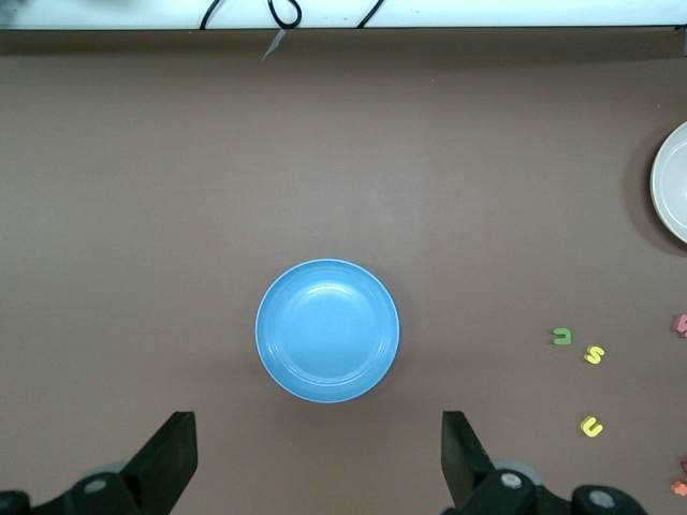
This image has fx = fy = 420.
Estimate depth: the surface at (137,405). (Unit: cm) A rough figure will do. Format: JSON
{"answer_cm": 59}

Report the depth value at the surface at (73,362). (Unit: cm) A rough figure will do. Format: JSON
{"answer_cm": 60}

Depth reading at the surface at (369,81)? (Unit: cm) A rough figure will do. Format: JSON
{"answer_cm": 60}

Please tell me the depth of the surface at (383,88) as seen from the camera. (Unit: cm) A rough figure will do. Format: JSON
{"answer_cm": 60}

Distance between the surface at (281,367) and the surface at (137,405) please
(Unit: cm) A rough figure will do. Format: JSON
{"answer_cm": 22}

What's the distance from my viewpoint to the surface at (157,73)? (Unit: cm) A rough figure will do. Format: JSON
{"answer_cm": 60}

Compute the depth of the surface at (46,495) in camera coordinates. (Unit: cm) A rough figure will do. Format: JSON
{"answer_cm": 59}

Please give distance of the surface at (73,362) from the surface at (369,81). (Unit: cm) A rough figure will do. Format: JSON
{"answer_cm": 59}

